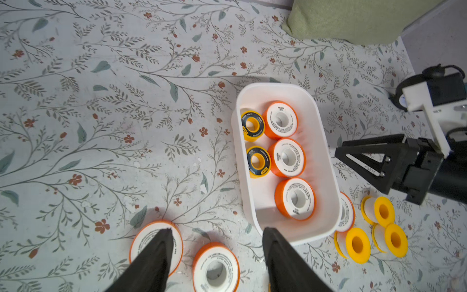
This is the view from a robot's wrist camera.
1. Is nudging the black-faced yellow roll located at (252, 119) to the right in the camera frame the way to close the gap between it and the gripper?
no
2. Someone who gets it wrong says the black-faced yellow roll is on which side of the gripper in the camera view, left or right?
left
